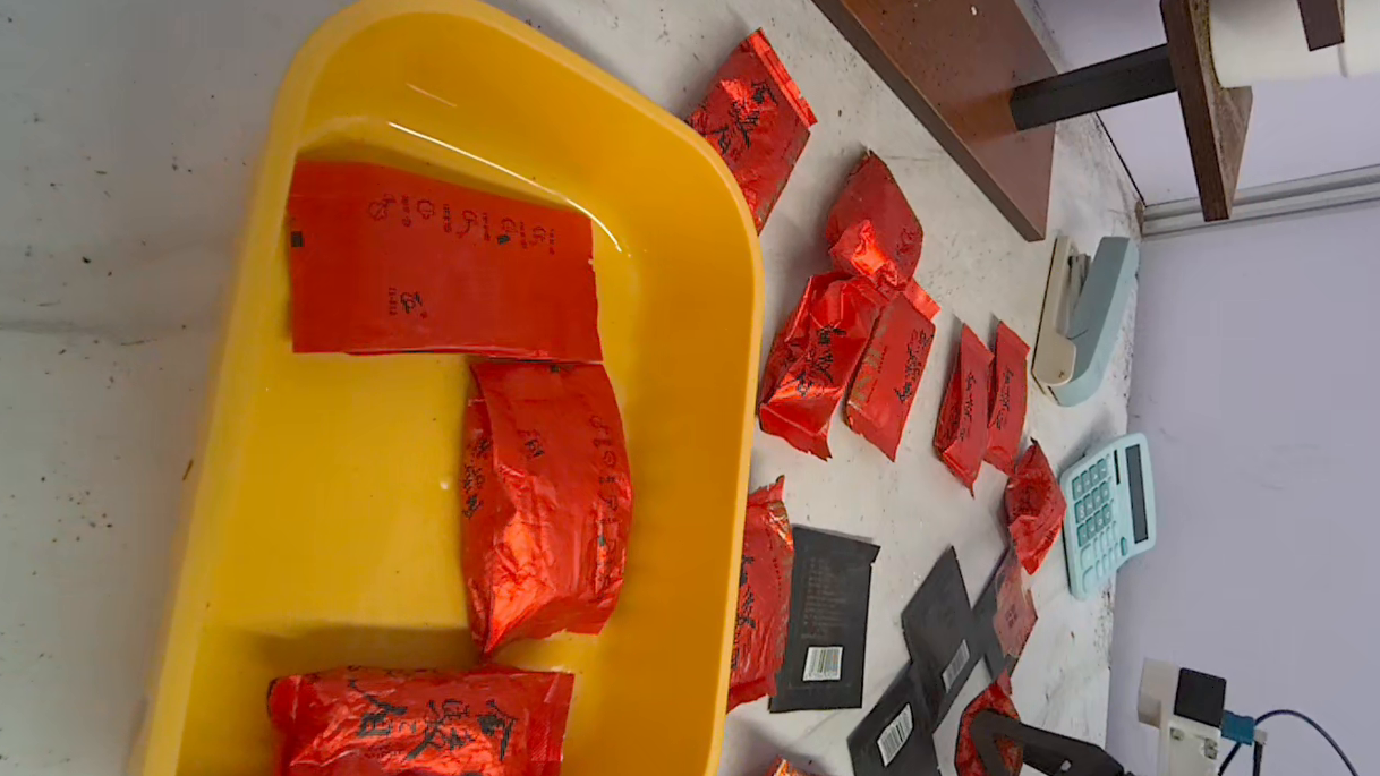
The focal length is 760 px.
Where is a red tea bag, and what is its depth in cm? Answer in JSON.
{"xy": [547, 497], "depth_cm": 26.3}
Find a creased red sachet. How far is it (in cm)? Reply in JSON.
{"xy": [767, 535], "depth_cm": 36.1}
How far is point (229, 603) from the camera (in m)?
0.21
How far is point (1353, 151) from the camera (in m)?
0.80
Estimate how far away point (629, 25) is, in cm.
33.1
